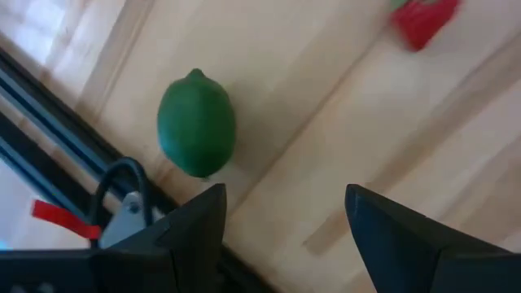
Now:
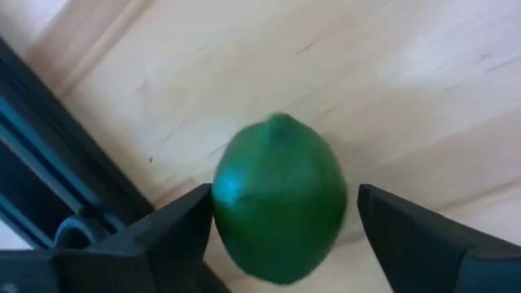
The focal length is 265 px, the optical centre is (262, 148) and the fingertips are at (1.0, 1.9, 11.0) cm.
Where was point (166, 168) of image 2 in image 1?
[155, 149]
